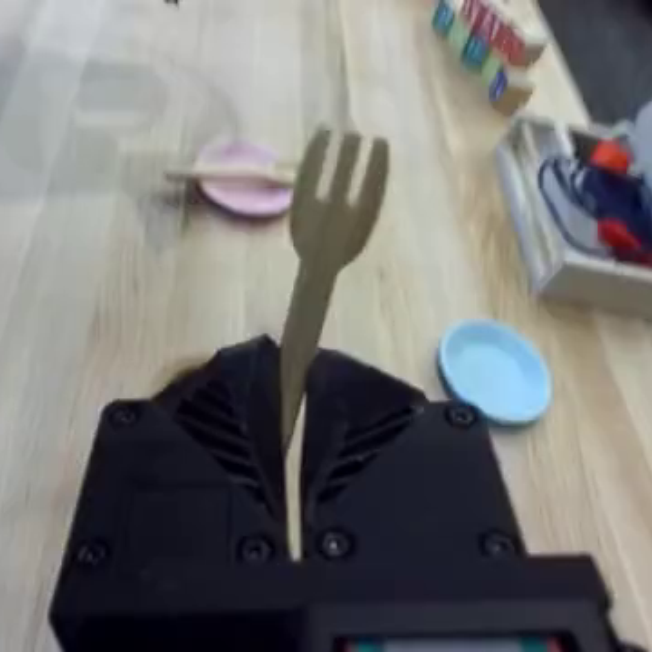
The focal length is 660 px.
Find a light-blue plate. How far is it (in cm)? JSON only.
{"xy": [493, 370], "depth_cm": 44.4}
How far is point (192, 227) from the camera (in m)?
0.459
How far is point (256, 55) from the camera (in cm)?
60.7
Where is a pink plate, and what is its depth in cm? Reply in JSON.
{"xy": [256, 200], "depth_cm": 47.7}
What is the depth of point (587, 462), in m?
0.423
